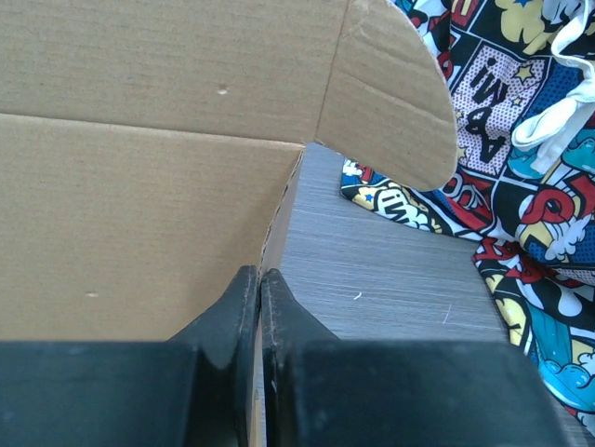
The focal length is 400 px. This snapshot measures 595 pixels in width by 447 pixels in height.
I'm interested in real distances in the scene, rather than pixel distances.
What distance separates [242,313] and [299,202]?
386 millimetres

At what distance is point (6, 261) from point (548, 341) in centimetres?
45.2

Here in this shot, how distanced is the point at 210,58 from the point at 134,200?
6.9 cm

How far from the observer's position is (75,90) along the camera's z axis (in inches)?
5.21

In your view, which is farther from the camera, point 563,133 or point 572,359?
point 572,359

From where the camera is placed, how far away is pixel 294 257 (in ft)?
1.392

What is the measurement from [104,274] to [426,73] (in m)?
0.162

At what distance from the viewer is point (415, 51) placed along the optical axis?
121mm

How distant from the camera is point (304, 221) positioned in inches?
18.22

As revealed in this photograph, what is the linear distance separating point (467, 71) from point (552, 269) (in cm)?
22.4

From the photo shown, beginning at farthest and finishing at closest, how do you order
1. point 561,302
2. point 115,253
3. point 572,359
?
1. point 561,302
2. point 572,359
3. point 115,253

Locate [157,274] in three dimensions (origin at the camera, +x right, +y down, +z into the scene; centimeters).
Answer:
(-6.9, 2.5, 19.2)

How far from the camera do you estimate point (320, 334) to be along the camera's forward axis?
0.284ft

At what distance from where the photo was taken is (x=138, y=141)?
14.7 centimetres

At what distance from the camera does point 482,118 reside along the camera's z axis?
43.8 cm

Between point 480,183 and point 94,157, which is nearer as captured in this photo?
point 94,157

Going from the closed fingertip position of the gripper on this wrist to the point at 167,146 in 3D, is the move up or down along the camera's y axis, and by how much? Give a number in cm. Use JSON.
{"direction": "up", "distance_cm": 4.9}

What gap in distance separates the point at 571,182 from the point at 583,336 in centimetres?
14.6

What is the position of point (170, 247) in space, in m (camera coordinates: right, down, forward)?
(-0.059, 0.011, 0.182)

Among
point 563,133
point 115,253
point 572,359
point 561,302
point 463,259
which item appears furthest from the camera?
point 463,259

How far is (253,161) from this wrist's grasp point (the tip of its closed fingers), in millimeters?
45

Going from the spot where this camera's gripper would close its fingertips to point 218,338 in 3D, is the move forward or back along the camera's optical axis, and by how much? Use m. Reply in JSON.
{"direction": "back", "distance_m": 0.067}

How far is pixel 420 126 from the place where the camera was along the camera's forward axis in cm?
13.1

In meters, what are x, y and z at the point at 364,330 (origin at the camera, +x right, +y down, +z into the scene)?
(0.062, 0.100, 0.384)

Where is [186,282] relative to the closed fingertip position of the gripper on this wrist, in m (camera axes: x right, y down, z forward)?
(-0.040, 0.010, 0.049)

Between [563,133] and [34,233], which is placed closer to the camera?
[34,233]

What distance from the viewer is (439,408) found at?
0.103 ft
